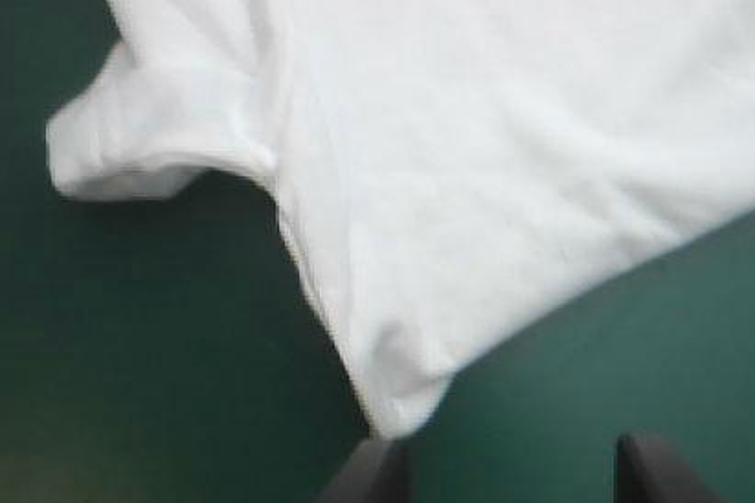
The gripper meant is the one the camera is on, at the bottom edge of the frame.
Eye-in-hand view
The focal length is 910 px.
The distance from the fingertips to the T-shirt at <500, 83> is 17.4 cm.
